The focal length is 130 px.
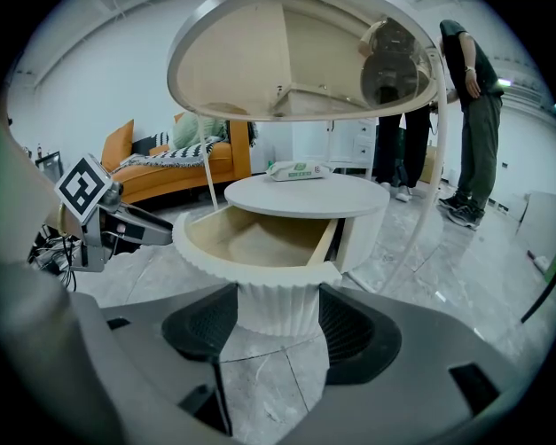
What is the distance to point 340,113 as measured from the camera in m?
0.43

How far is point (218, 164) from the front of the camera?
63.6 cm

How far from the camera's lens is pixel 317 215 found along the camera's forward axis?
7.05 inches

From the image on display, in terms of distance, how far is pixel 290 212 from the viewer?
185 mm

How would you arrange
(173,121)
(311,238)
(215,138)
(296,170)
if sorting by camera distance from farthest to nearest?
1. (173,121)
2. (215,138)
3. (296,170)
4. (311,238)

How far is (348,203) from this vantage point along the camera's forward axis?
204mm

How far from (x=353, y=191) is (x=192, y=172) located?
2.428 feet

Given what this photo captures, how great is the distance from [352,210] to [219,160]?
0.68 meters

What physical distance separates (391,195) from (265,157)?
1231 millimetres

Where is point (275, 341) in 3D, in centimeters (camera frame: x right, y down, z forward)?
(-0.4, 21.0, 18.8)

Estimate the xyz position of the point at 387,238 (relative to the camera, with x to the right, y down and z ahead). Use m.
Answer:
(0.414, 0.063, 0.418)

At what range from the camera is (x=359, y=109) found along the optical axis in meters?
0.36

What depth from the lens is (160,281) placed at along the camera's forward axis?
0.29m

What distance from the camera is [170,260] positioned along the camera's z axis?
0.37m

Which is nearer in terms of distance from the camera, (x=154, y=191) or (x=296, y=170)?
(x=296, y=170)

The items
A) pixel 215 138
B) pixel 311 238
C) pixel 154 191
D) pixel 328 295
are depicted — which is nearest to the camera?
pixel 328 295

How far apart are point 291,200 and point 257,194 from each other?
0.08 meters

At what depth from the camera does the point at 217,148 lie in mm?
604

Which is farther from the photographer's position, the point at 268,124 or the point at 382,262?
the point at 268,124

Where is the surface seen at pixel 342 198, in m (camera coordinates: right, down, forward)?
(0.118, -0.044, 0.228)

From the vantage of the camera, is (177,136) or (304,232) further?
(177,136)

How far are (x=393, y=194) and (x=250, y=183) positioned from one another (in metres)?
1.17

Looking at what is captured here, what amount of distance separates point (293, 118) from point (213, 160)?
17.41 inches
